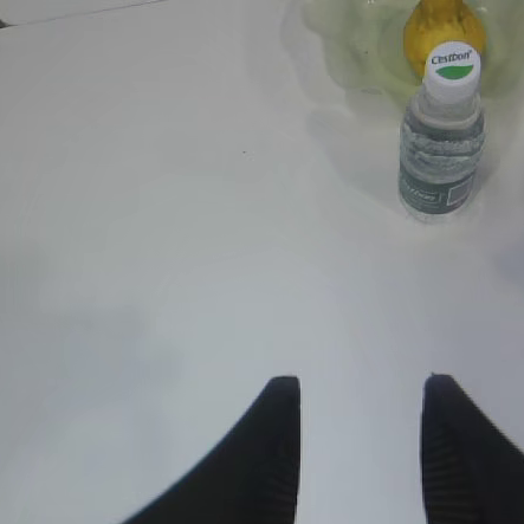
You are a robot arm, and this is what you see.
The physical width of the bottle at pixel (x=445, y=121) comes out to 5.6 cm.
